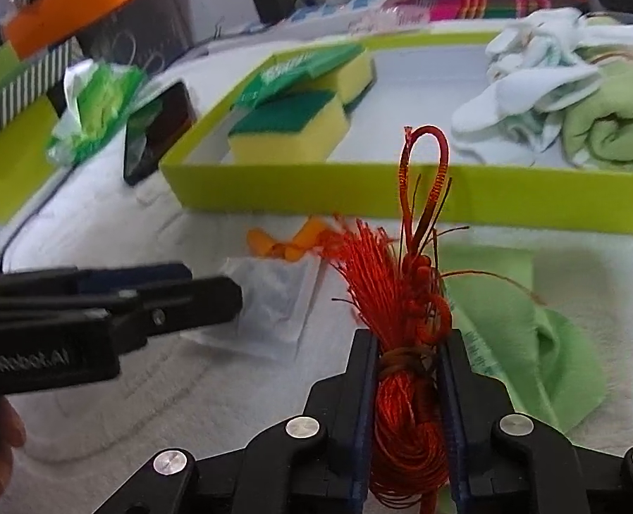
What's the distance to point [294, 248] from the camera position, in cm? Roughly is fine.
Roughly 20 centimeters.
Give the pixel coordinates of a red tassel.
[405, 282]
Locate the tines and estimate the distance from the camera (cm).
I can't tell, because I don't see any tines.
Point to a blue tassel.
I'd need a view that shows the blue tassel, and this one doesn't.
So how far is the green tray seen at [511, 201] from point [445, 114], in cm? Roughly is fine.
Roughly 10 centimeters.
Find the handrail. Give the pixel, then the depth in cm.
I can't see the handrail here.
